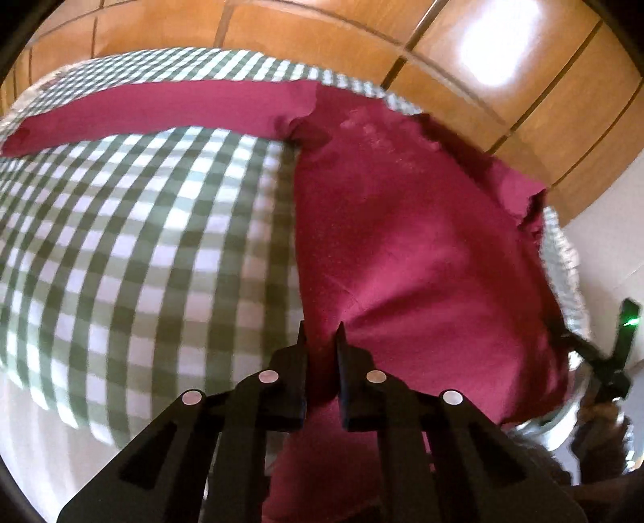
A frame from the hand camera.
nearer item, point (178, 180) vs point (129, 405) ... point (129, 405)
point (197, 189) observed depth (cm) ... 18
point (129, 405) / point (383, 392) distance (cm) ... 13
camera range to point (479, 108) (cm) ... 47
3D dist point (479, 108) to point (178, 180) (cm) ... 72
estimated depth of point (395, 439) (cm) ... 5
